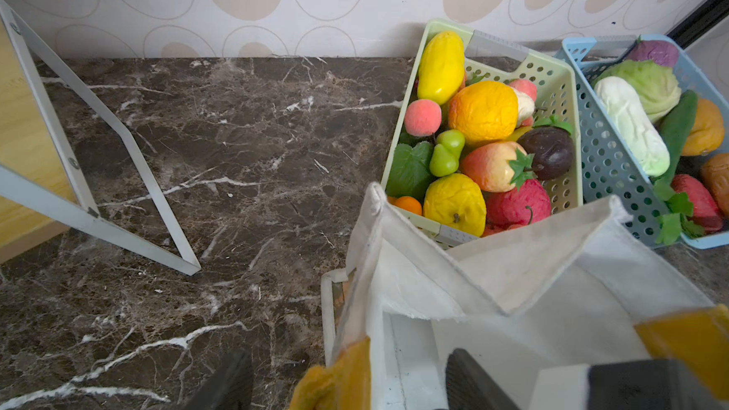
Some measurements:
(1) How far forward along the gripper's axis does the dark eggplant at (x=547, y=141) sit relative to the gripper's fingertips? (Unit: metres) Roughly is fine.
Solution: 0.24 m
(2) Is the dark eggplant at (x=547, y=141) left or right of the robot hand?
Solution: right
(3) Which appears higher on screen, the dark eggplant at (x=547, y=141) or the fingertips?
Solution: the dark eggplant at (x=547, y=141)
